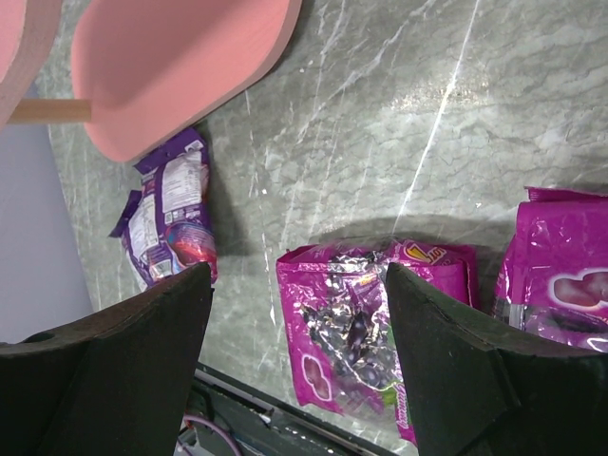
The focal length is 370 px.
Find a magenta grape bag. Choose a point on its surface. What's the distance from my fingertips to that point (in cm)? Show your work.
Where the fingertips would meet: at (297, 272), depth ≈ 14.9 cm
Magenta grape bag: at (343, 351), depth ≈ 27.0 cm
Forward = object depth - fingertip depth = 27.0 - 14.9 = 12.1 cm
Right of the fingertips ≈ 2.9 cm
Down from the fingertips ≈ 7.3 cm
Straight-line distance = sqrt(forward^2 + right^2 + down^2) = sqrt(12.1^2 + 2.9^2 + 7.3^2) = 14.4 cm
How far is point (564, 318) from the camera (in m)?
0.194
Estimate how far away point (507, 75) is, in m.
0.229
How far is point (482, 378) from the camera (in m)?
0.064
